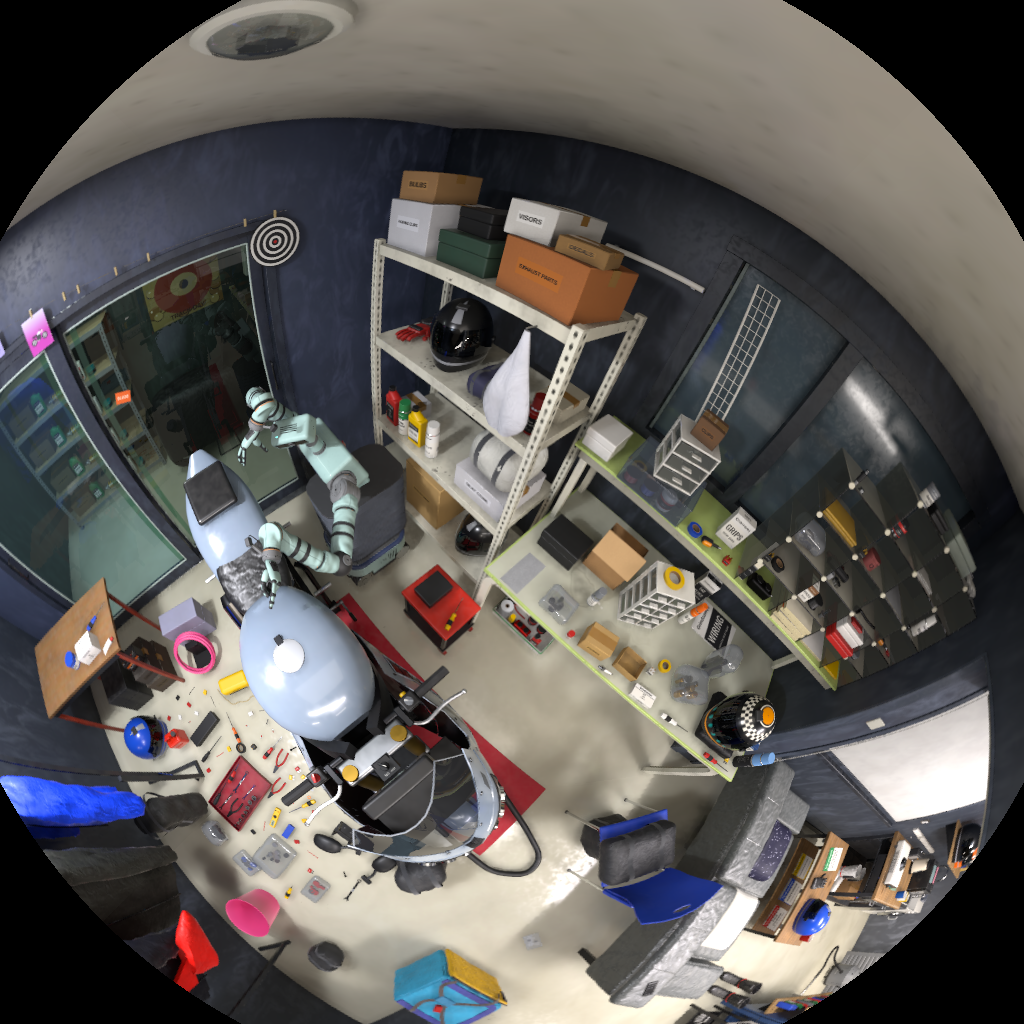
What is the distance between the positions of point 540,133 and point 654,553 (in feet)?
7.12

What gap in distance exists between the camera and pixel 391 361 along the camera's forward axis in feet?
7.04

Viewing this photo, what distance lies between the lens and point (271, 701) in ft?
2.32

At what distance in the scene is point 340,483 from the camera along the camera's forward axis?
1.24 metres

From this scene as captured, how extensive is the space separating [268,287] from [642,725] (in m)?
3.27

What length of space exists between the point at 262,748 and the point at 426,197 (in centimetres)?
269.3

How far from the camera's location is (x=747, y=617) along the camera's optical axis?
5.092 feet

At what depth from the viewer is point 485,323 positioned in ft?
4.02

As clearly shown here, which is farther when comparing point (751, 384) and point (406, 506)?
point (406, 506)

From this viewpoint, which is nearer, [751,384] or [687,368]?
[751,384]

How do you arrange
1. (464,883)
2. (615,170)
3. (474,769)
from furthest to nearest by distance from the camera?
(464,883)
(615,170)
(474,769)

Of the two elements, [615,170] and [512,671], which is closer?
[615,170]

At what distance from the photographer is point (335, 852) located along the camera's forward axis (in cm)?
103.7

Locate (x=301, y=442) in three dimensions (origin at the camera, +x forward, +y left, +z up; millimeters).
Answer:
(1087, 761, 251)

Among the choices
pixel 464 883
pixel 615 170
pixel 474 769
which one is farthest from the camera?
pixel 464 883

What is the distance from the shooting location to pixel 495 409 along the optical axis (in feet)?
3.43

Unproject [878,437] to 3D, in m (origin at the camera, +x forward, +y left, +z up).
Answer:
(0.763, -1.370, 0.279)

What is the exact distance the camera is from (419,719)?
1386 millimetres

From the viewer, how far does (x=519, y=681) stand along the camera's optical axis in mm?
1934

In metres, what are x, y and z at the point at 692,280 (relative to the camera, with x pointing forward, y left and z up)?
(0.969, -0.666, 0.854)

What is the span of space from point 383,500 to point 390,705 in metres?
1.03

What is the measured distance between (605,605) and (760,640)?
40.94 inches

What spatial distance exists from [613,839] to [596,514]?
1669mm
